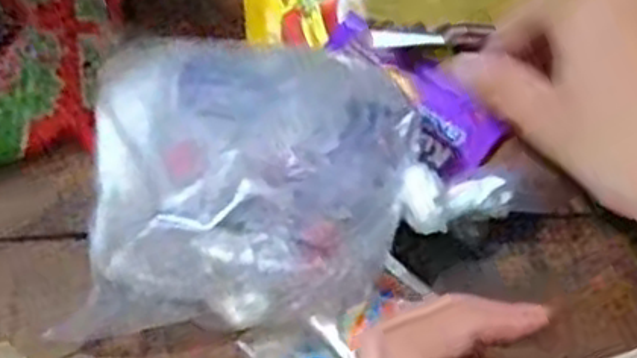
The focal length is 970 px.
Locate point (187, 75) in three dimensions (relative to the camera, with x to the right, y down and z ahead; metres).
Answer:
(-0.049, -0.038, 0.359)

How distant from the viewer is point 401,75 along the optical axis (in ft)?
1.29

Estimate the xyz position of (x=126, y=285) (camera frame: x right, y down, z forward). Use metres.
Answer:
(-0.066, 0.036, 0.324)

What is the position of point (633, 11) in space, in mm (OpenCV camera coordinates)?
(97, -51, 313)

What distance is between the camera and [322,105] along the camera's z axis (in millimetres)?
334

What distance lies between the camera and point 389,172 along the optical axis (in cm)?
34.0

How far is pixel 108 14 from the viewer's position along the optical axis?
15.34 inches

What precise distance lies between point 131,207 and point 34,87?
0.08 meters

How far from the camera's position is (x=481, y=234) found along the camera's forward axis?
360 millimetres

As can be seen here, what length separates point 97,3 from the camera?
0.39 m

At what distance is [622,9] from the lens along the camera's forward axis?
313 mm

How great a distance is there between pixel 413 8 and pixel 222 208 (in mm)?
125

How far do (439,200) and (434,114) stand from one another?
58mm

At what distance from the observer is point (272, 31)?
406 millimetres

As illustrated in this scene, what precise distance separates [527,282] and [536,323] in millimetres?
105

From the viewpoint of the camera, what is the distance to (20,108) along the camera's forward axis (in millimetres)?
371
